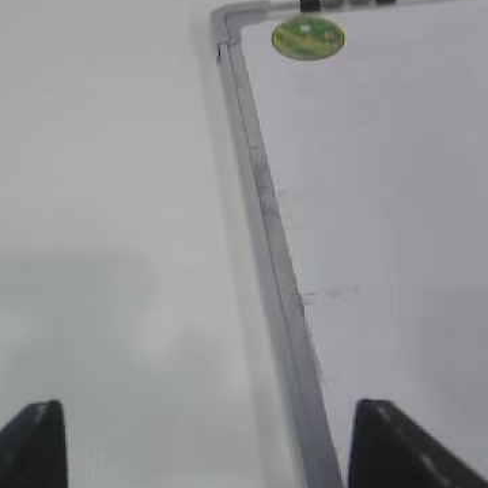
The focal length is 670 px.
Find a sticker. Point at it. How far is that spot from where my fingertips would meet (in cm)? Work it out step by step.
Where the fingertips would meet: pixel (207, 448), depth ≈ 12.0 cm
Sticker: pixel (305, 37), depth ≈ 49.9 cm
Ahead = object depth − fingertip depth = 49.9 − 12.0 = 37.9 cm
Right of the fingertips ≈ 8.0 cm
Down from the fingertips ≈ -20.7 cm
Straight-line distance = √(ahead² + right² + down²) = √(37.9² + 8.0² + (-20.7)²) = 43.9 cm
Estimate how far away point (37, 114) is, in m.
0.47
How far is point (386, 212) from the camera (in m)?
0.40
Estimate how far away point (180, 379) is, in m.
0.34
